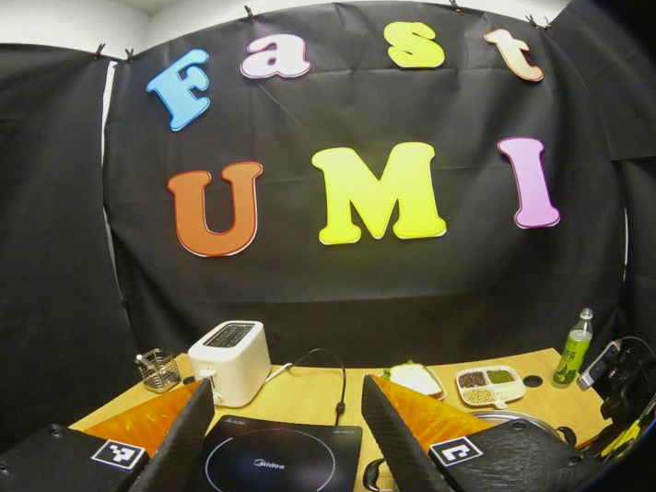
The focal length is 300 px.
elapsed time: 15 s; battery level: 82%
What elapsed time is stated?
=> 15 s
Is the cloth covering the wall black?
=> Yes, it is black.
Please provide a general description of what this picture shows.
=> A gripper with orange-lined fingers faces a wooden table holding kitchen items, including a black cooktop, with large colorful letters mounted on a black cloth backdrop behind it.
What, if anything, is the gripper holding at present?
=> Nothing; it is empty.
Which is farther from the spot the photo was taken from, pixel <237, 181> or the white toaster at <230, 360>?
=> pixel <237, 181>
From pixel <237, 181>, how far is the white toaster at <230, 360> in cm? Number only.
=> 56.7
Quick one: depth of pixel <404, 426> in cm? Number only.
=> 9.3
